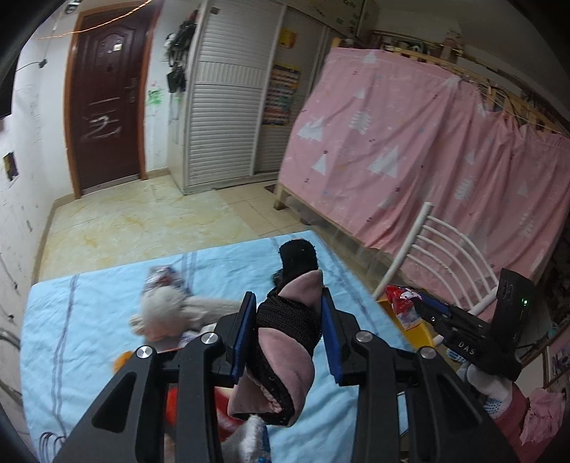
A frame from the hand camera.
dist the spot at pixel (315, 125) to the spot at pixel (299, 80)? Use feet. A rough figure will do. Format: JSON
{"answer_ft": 3}
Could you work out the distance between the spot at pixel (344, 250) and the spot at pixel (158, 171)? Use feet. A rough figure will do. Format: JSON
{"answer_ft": 7}
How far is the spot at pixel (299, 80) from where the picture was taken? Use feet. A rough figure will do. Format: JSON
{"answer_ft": 6}
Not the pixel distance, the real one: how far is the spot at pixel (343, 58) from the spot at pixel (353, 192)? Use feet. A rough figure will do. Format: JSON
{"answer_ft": 4}
